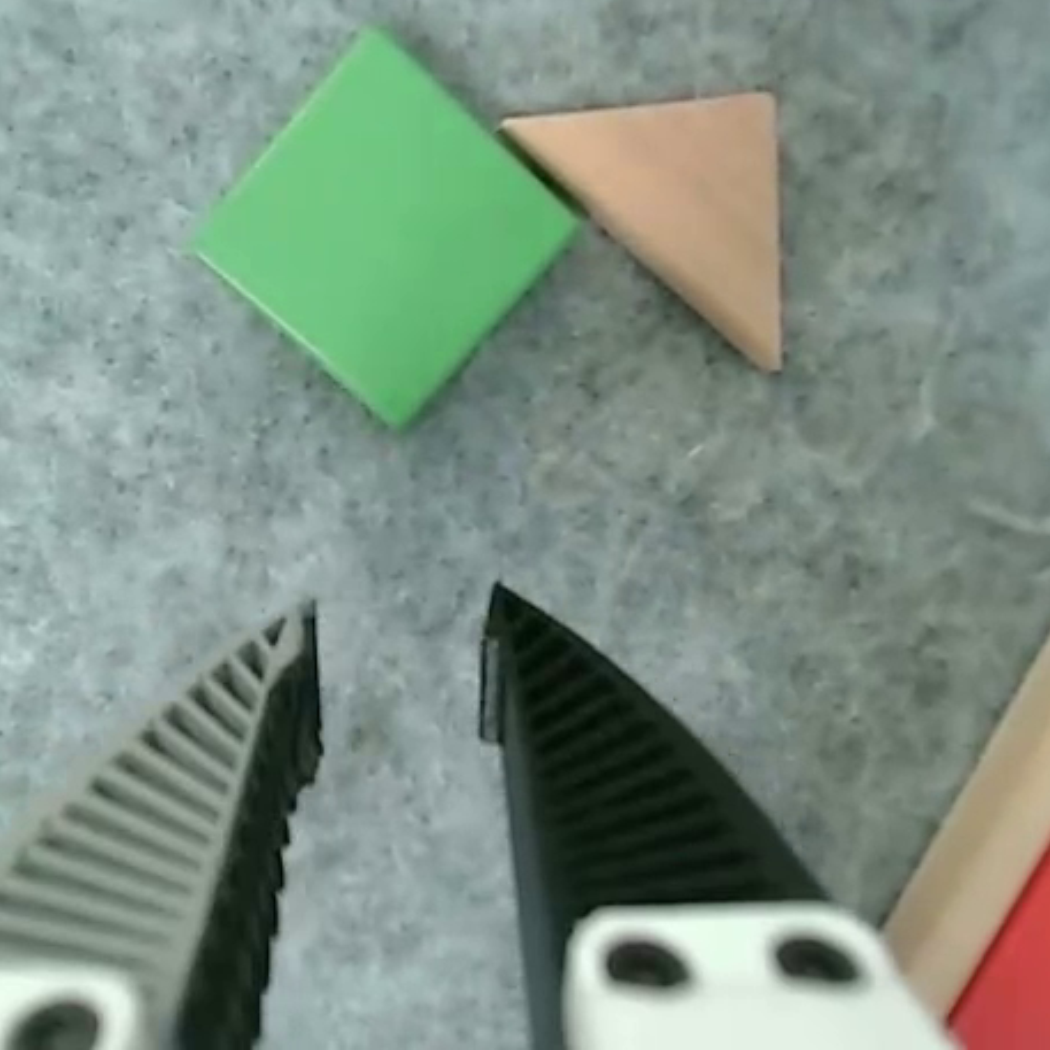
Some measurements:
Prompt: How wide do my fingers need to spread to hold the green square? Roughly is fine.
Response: 34 mm.

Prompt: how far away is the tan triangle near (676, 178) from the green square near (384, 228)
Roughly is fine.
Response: 37 mm.

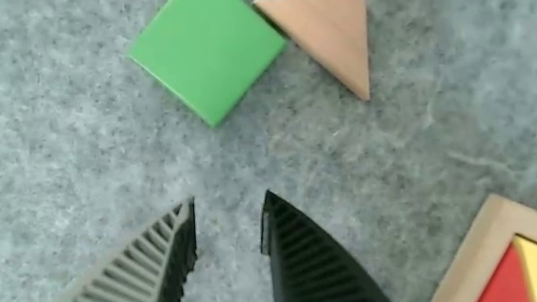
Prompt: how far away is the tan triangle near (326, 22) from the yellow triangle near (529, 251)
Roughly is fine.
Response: 107 mm.

